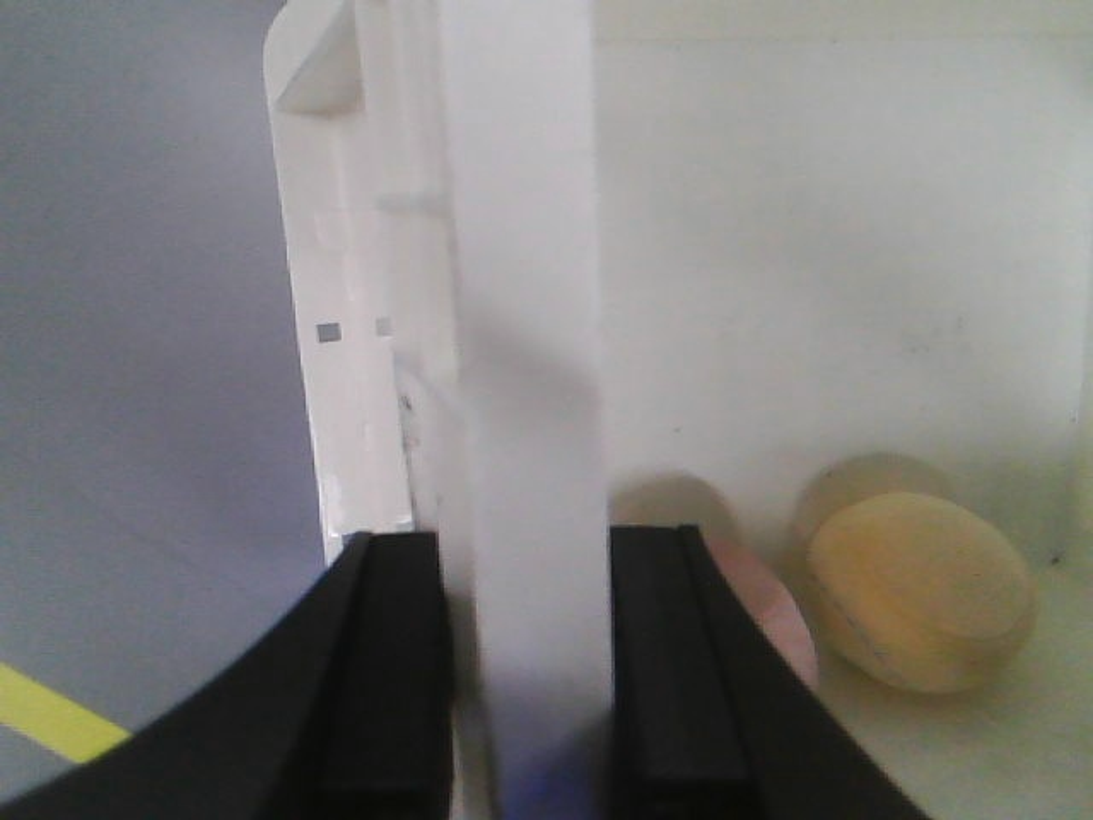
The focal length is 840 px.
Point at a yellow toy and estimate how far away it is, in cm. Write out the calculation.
Pixel: (921, 590)
Opposite edges: (849, 660), (982, 520)
Size in the image = √((982 − 849)² + (660 − 520)²) = 193 px
True size ≈ 7.7 cm
Depth = focal length × true size ÷ size in the image = 840 × 7.7 ÷ 193 = 33.5 cm
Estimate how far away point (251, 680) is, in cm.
7.7
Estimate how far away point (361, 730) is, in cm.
7.6
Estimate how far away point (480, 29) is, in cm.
7.2
